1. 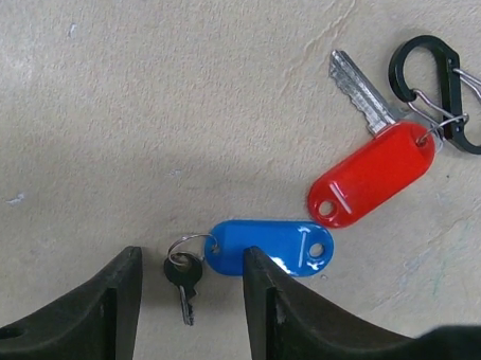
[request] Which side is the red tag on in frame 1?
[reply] right
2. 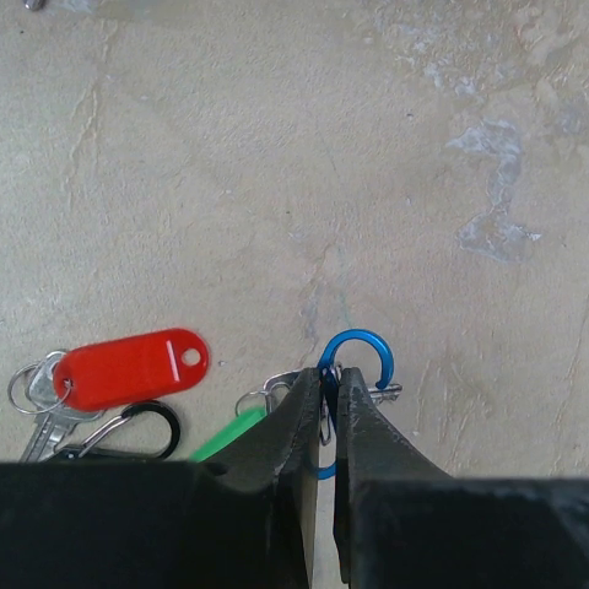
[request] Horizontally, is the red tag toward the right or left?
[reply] left
